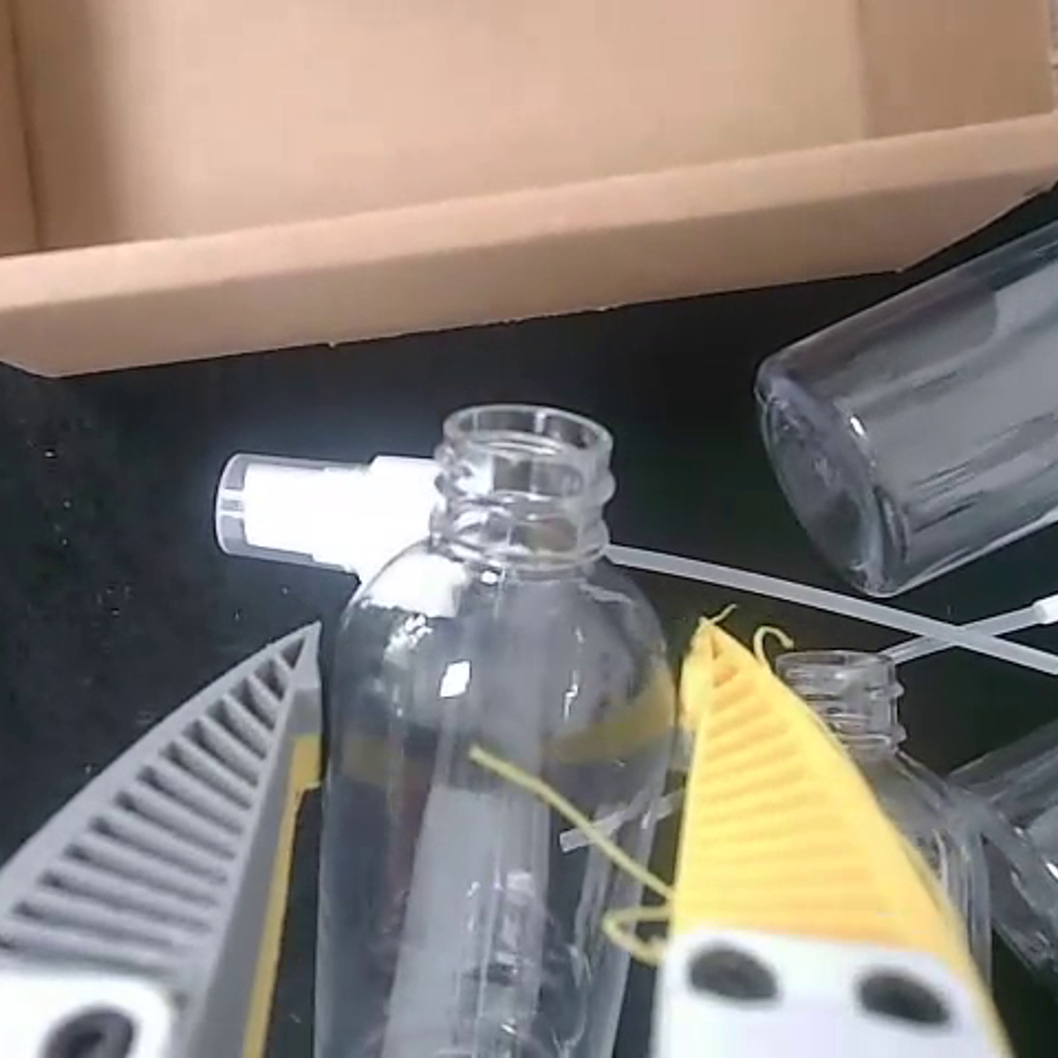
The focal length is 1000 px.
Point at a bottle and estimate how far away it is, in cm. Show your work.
Position in the image: (501, 640)
Edge pixels: (330, 726), (671, 745)
Size in pixels = sqrt((671 - 330)**2 + (745 - 726)**2) = 342 px
Actual size ~ 4.2 cm
Distance = focal length * actual size / size in pixels = 1000 * 4.2 / 342 = 12.3 cm
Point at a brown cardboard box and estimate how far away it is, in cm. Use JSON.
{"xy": [95, 186], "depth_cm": 18.8}
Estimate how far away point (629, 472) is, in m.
0.183
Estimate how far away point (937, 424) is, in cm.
15.3
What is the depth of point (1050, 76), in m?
0.128
